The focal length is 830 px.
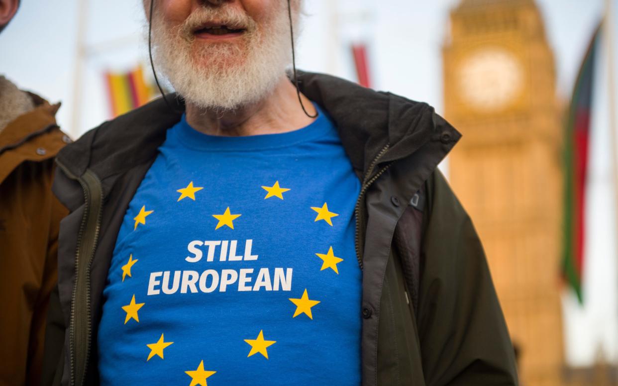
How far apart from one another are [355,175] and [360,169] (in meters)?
0.02

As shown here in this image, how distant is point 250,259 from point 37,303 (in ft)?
2.11

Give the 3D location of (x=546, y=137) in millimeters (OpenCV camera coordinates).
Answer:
(11507, -2717, 40062)

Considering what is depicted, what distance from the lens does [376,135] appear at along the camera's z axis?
7.08 ft

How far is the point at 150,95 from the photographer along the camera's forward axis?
33.6ft

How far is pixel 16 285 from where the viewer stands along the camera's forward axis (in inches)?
82.2

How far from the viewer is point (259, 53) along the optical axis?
2184 mm

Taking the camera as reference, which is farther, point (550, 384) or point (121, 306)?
point (550, 384)

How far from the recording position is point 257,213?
2012mm

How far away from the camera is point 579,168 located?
9.82m

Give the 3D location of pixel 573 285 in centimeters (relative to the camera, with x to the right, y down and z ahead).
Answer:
(310, 108, 966)

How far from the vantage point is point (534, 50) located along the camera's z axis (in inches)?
1486

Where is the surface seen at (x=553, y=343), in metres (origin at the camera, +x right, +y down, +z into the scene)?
(11.63, 7.18, 39.25)

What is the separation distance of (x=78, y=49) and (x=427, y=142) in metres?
10.9

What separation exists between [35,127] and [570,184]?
27.8 feet

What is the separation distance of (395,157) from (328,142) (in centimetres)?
24

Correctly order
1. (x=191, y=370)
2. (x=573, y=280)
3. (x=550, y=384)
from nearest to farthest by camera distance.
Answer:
(x=191, y=370) → (x=573, y=280) → (x=550, y=384)

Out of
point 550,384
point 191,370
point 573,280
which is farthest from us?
point 550,384

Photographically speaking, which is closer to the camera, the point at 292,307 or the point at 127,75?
the point at 292,307

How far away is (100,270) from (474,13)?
3933cm

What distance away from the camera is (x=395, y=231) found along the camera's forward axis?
6.54ft

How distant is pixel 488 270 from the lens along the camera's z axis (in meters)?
2.08

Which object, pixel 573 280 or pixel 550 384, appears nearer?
pixel 573 280
